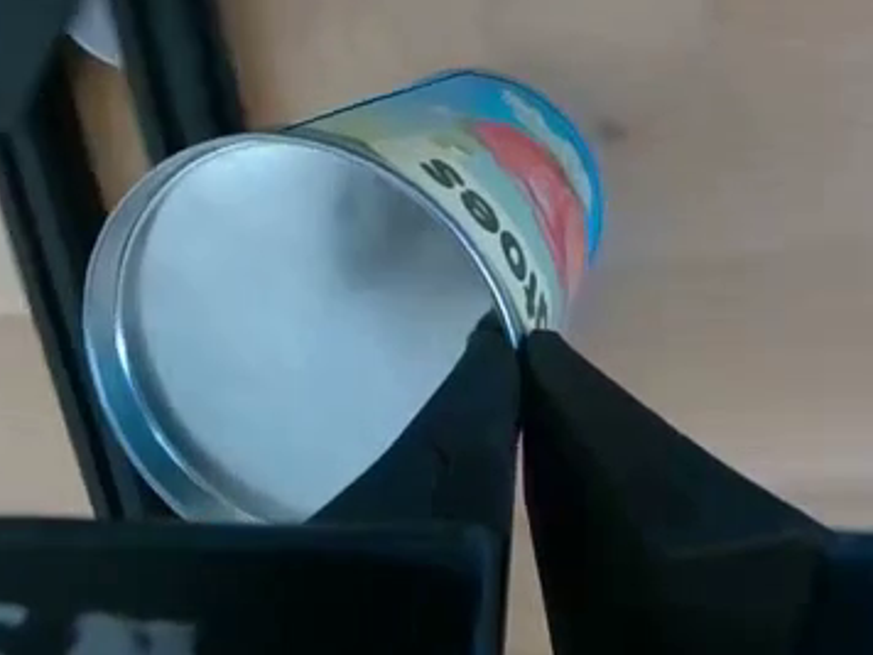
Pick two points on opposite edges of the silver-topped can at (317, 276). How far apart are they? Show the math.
Physical size ≈ 10.9 cm
Edge pixels: (117, 429), (549, 101)
Apparent size = √((549 − 117)² + (429 − 101)²) = 542 px
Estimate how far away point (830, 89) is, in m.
0.17
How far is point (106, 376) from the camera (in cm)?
12.8
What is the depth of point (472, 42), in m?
0.19
